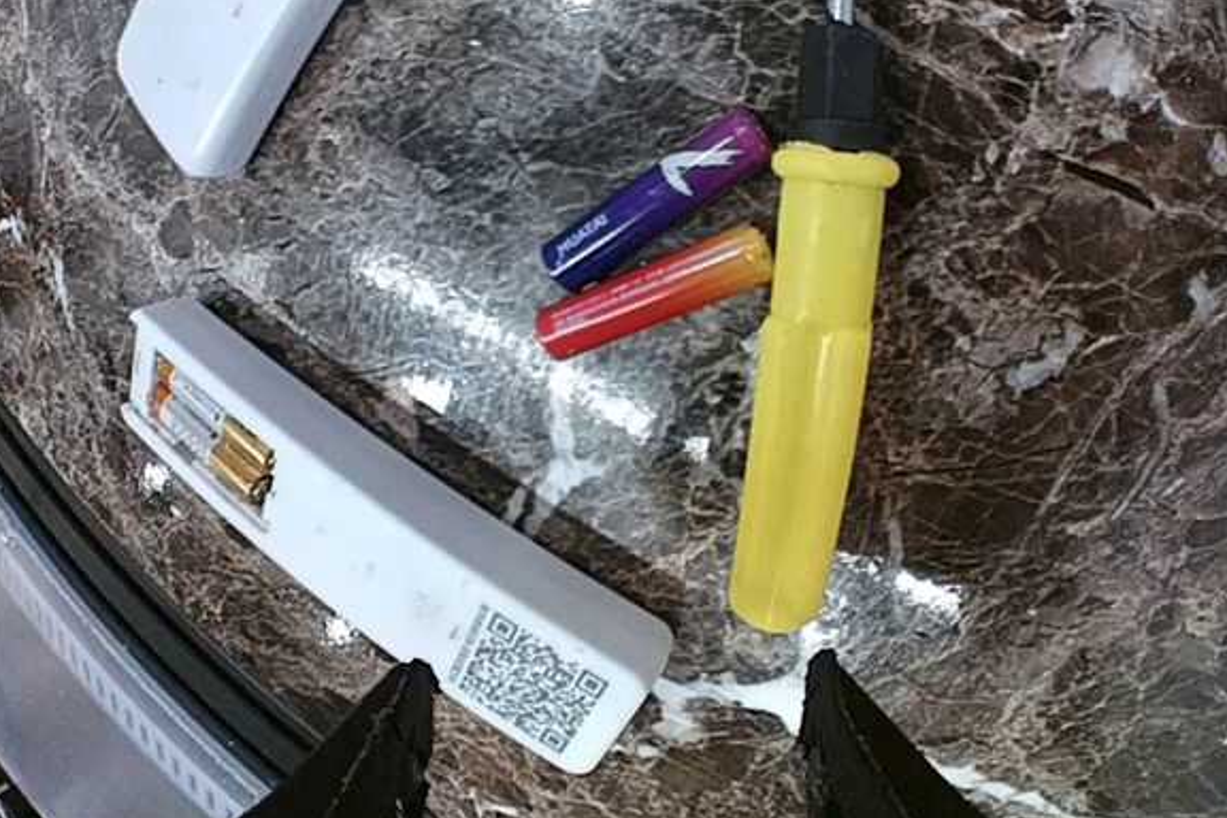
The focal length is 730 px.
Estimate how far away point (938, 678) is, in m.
0.12
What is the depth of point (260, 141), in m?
0.15
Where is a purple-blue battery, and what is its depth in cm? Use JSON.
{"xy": [731, 150], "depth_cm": 10.8}
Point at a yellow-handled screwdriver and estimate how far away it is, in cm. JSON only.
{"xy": [836, 173], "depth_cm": 9.7}
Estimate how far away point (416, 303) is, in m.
0.15
